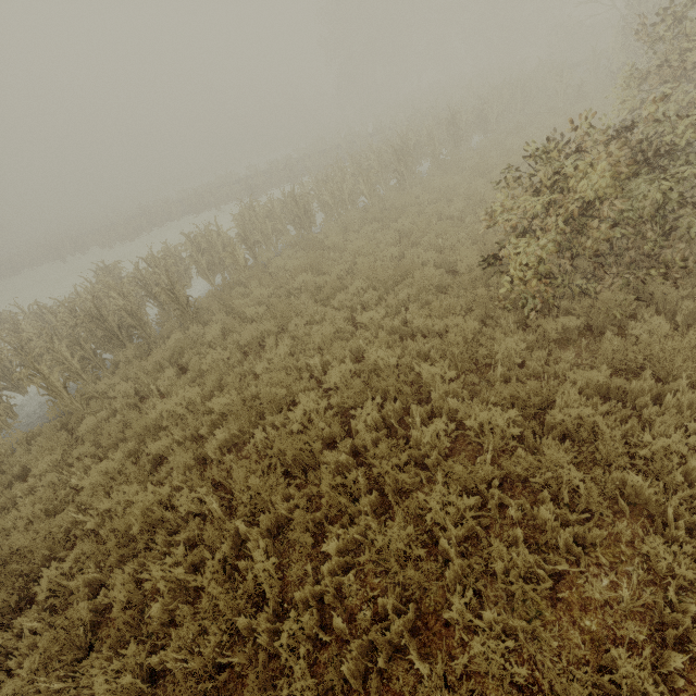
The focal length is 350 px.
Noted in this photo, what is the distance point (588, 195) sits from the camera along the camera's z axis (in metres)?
4.54

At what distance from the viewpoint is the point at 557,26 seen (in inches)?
998

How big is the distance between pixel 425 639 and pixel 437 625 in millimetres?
158

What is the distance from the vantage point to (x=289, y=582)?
3898 mm

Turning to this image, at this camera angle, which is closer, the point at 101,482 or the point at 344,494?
the point at 344,494

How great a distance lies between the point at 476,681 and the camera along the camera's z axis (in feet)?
9.32

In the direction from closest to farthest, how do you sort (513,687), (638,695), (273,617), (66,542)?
1. (638,695)
2. (513,687)
3. (273,617)
4. (66,542)

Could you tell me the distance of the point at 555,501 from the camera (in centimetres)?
369

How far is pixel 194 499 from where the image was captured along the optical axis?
15.9 ft

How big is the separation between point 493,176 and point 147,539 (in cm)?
1257

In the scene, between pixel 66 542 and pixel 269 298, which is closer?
pixel 66 542

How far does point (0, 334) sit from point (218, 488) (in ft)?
33.4

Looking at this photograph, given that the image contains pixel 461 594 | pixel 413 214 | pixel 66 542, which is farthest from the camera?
pixel 413 214

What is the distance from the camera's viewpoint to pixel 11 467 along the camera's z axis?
7.03 m

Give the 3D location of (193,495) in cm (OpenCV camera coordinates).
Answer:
(-214, 204, 481)

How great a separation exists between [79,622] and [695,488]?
6365mm

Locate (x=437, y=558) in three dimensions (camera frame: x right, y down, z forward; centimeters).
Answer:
(93, 219, 362)

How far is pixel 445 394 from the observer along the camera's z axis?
4.96 meters

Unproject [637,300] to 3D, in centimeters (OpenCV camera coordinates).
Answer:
(418, -68, 502)

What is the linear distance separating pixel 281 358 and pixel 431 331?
295 cm

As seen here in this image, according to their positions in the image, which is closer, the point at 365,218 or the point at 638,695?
the point at 638,695

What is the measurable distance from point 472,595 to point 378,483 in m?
1.51
